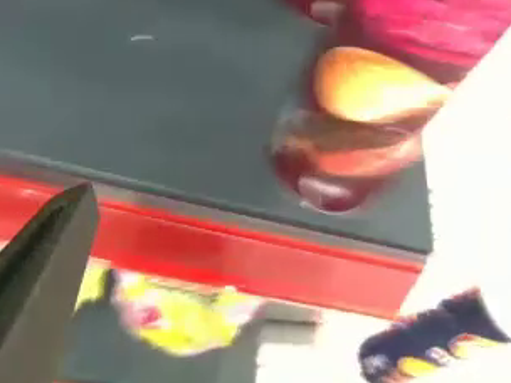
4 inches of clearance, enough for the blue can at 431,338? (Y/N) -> Y
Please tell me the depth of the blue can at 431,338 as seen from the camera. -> 19.5 inches
